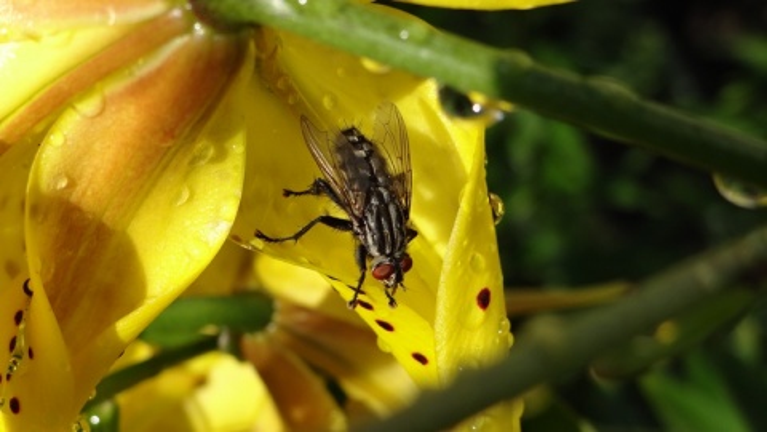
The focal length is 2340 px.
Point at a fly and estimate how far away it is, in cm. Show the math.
Location: (365, 196)
Edge pixels: (352, 127), (390, 306)
Size in the image = √((390 − 352)² + (306 − 127)²) = 183 px
Actual size ≈ 1.2 cm
Distance from the camera = focal length × actual size ÷ size in the image = 2340 × 1.2 ÷ 183 = 15.3 cm
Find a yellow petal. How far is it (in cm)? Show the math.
Location: (298, 172)
Edge pixels: (282, 34), (438, 383)
Size in the image = √((438 − 282)² + (383 − 34)²) = 382 px
Actual size ≈ 2.5 cm
Distance from the camera = focal length × actual size ÷ size in the image = 2340 × 2.5 ÷ 382 = 15.3 cm
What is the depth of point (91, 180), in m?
0.149
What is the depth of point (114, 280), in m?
0.148
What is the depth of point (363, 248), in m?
0.154
